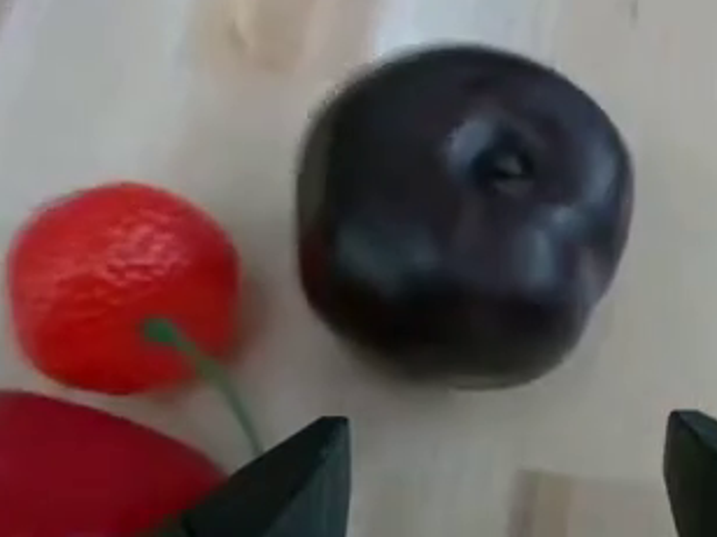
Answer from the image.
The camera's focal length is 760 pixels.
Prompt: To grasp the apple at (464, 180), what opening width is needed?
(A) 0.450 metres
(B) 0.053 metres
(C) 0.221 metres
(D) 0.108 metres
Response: (B)

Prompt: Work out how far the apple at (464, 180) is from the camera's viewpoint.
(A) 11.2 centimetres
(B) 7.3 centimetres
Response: (A)

